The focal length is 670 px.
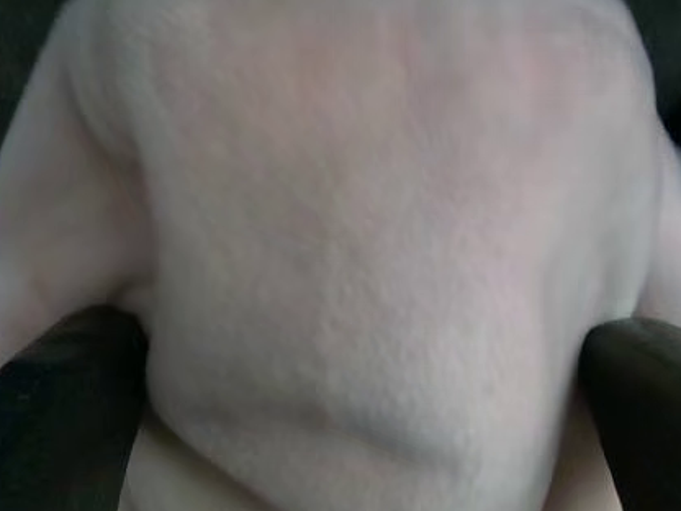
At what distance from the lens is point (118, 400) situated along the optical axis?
81 millimetres

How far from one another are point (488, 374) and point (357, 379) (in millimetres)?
14

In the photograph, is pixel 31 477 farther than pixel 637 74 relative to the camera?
No

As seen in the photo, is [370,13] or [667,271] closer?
[370,13]

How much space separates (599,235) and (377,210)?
0.037 metres

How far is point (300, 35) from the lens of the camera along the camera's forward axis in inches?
2.58

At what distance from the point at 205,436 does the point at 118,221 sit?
3.0 centimetres

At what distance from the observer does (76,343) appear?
3.12 inches

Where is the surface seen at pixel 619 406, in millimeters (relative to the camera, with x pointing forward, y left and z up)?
(84, -36, -19)

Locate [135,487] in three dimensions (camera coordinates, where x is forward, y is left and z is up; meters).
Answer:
(0.092, 0.030, -0.034)

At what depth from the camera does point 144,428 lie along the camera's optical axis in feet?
0.301

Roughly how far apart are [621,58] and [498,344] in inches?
1.56

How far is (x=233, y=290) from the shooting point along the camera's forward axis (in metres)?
0.068

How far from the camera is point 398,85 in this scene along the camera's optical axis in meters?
0.067

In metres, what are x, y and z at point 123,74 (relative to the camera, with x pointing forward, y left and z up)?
(0.067, 0.022, 0.018)

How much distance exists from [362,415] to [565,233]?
0.033 m

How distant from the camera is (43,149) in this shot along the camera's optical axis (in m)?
0.087

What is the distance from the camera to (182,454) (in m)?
0.086

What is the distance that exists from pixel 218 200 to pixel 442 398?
0.030m

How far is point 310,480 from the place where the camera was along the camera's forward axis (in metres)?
0.072

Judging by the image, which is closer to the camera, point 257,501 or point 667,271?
point 257,501
